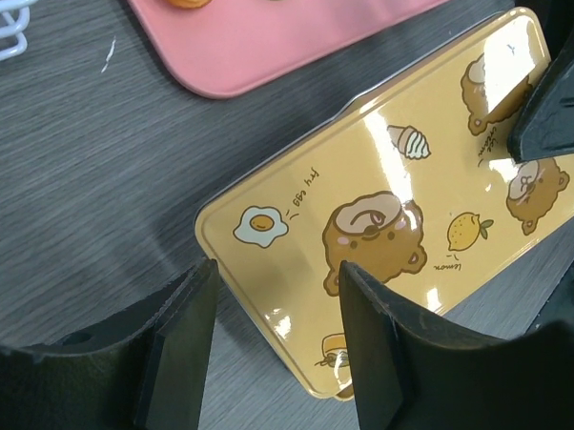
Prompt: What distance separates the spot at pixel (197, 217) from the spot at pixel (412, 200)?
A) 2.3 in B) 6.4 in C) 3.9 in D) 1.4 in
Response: C

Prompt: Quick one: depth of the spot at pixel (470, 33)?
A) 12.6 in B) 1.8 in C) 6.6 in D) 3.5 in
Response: C

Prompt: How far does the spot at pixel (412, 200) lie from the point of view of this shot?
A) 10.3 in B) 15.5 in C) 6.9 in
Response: C

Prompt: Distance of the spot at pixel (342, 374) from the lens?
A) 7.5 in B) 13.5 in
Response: A

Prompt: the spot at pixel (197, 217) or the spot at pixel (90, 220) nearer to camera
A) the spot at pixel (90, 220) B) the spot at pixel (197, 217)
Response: B

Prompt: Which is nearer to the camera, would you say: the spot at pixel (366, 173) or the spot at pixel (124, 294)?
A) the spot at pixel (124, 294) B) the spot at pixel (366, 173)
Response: B

